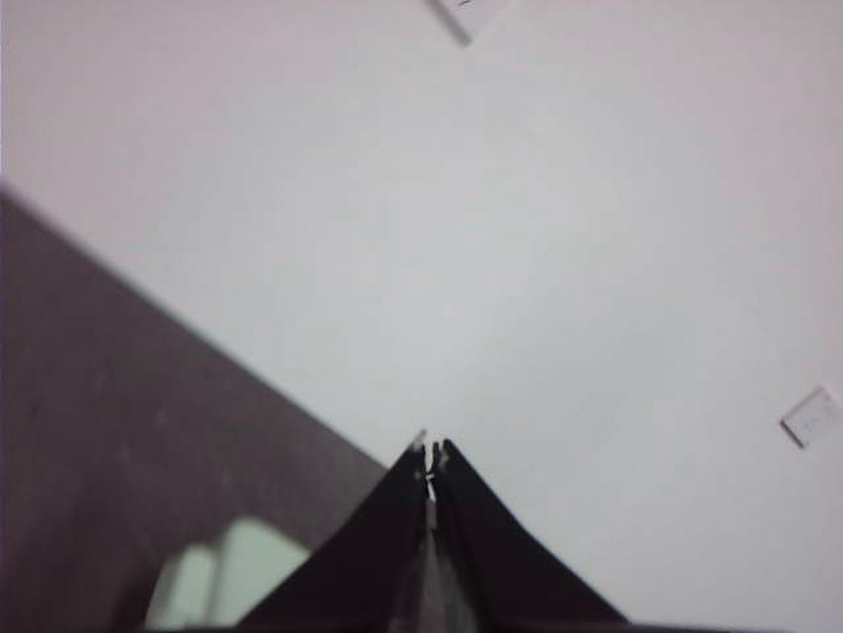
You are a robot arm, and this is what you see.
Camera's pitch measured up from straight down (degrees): 80
